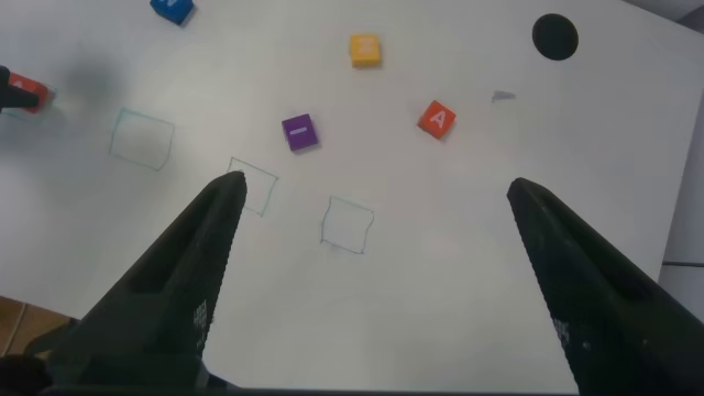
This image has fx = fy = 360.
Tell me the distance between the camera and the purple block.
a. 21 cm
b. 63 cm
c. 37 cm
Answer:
c. 37 cm
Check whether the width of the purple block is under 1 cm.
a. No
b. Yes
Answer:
a. No
